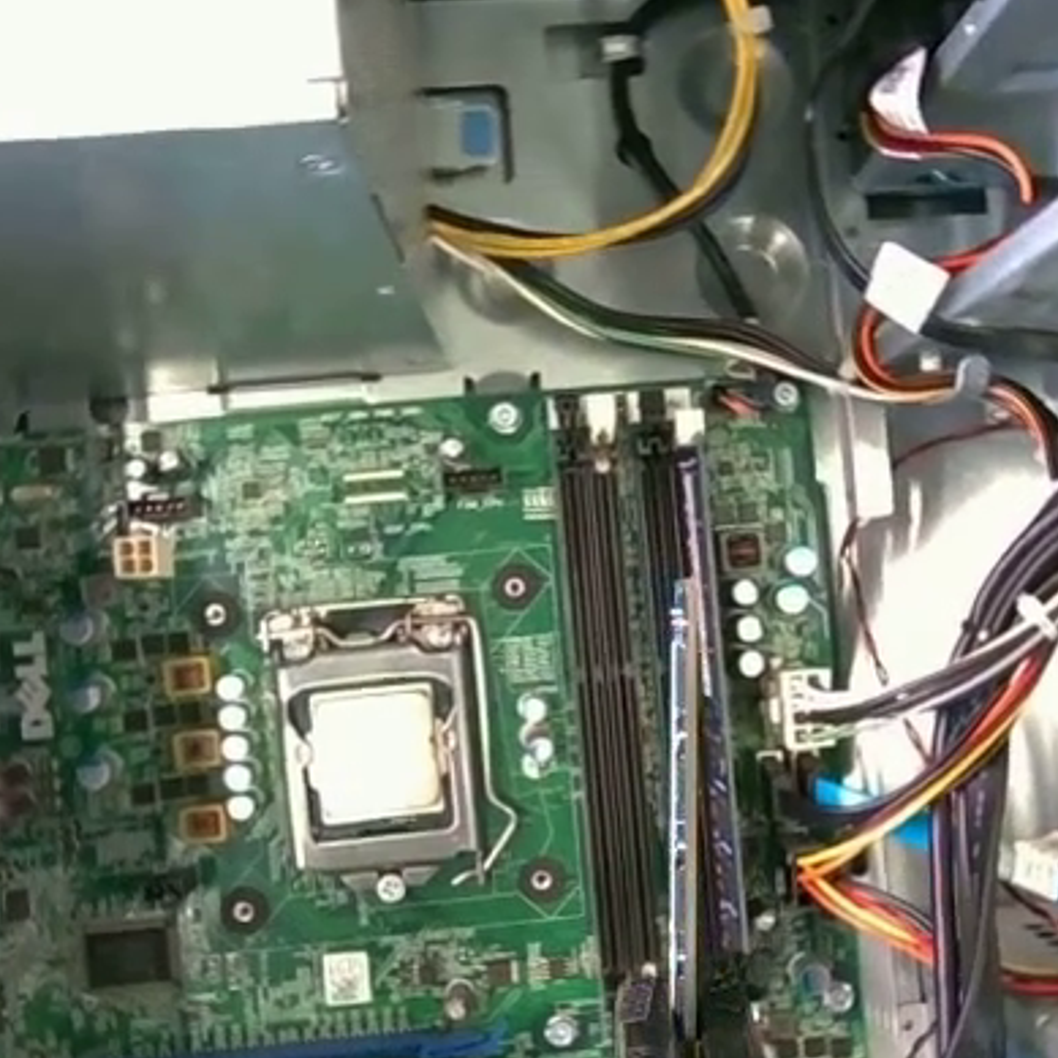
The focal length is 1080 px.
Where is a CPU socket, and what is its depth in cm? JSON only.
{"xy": [379, 675], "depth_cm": 26.8}
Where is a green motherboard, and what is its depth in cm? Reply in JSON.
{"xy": [208, 640], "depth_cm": 26.9}
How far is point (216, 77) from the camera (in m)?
0.132
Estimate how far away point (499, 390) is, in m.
0.284
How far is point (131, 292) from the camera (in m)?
0.195
